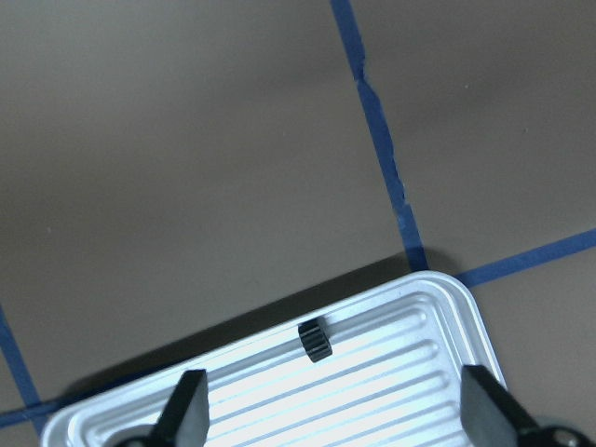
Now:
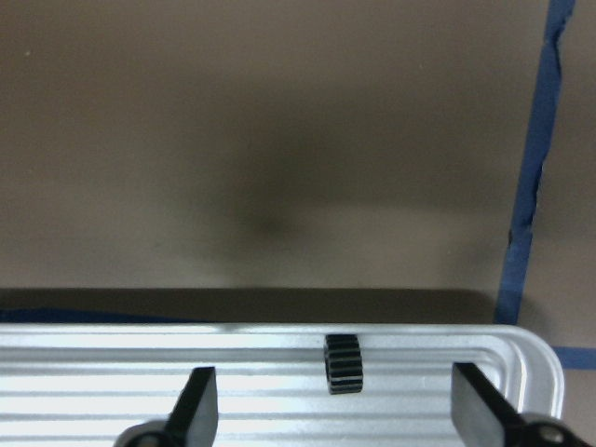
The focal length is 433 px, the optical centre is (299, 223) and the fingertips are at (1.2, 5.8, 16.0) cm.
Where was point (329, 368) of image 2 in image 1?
[304, 346]
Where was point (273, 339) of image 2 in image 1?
[268, 341]
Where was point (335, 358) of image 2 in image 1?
[305, 338]
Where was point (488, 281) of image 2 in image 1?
[395, 247]
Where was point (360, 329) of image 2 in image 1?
[321, 312]
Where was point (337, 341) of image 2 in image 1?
[303, 326]
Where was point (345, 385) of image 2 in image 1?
[317, 353]
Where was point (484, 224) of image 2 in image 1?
[374, 209]
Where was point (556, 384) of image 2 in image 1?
[469, 300]
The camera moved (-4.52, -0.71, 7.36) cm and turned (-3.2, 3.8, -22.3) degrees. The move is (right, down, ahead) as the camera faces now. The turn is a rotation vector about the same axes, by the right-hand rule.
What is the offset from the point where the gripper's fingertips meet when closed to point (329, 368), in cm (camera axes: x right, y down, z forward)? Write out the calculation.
Match in image 1: (304, 346)
Lens distortion: small
Corrected for the turn = (304, 346) rotated by (3.2, -3.8, 22.3) degrees = (234, 309)
Shift in x = 234 − 329 = -95 px
Pixels from centre = 234 − 299 = -65 px
Depth = (focal length × move right − pixels from centre × move ahead) / shift = (433 × (-4.52) − (-65) × 7.36) / (-95) = (-1957.16 − (-478.4)) / (-95) = -1478.76 / (-95) = 15.6 cm
Right of the camera = (x − centre x) × depth / focal length = (329 − 299) × 15.6 / 433 = 1.1 cm
Down from the camera = (y − centre y) × depth / focal length = (368 − 223) × 15.6 / 433 = 5.2 cm
Offset = (right, down, depth) − fingertips = (1.1, 5.2, 15.6) − (1.2, 5.8, 16.0) = (-0.1, -0.6, -0.4) cm
Would the fingertips close on that exact spot? yes
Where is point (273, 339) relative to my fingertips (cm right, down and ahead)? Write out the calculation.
Match in image 1: (268, 341)
Lens distortion: small
Corrected for the turn = (268, 341) rotated by (3.2, -3.8, 22.3) degrees = (202, 291)
Shift in x = 202 − 273 = -71 px
Pixels from centre = 202 − 299 = -97 px
Depth = (focal length × move right − pixels from centre × move ahead) / shift = (433 × (-4.52) − (-97) × 7.36) / (-71) = (-1957.16 − (-713.92)) / (-71) = -1243.24 / (-71) = 17.5 cm
Right of the camera = (x − centre x) × depth / focal length = (273 − 299) × 17.5 / 433 = -1.1 cm
Down from the camera = (y − centre y) × depth / focal length = (339 − 223) × 17.5 / 433 = 4.7 cm
Offset = (right, down, depth) − fingertips = (-1.1, 4.7, 17.5) − (1.2, 5.8, 16.0) = (-2.3, -1.1, 1.5) cm
Would the fingertips close on that exact spot? no
